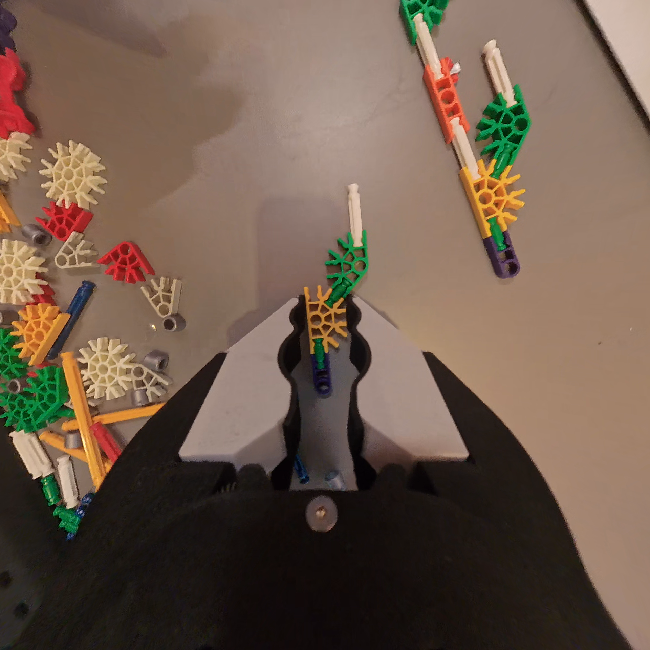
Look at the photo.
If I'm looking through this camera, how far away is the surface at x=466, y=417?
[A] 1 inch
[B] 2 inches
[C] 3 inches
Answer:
C
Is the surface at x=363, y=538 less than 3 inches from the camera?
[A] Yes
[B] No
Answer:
A
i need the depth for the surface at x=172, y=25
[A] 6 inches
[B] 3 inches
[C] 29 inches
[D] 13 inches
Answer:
A
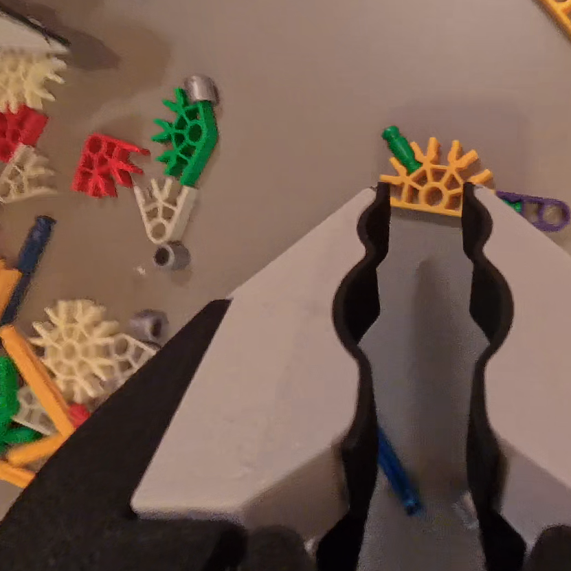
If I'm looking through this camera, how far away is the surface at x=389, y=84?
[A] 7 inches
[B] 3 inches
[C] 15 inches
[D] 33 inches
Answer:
A
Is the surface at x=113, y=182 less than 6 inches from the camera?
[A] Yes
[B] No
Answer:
B
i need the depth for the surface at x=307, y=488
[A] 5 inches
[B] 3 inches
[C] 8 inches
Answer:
B
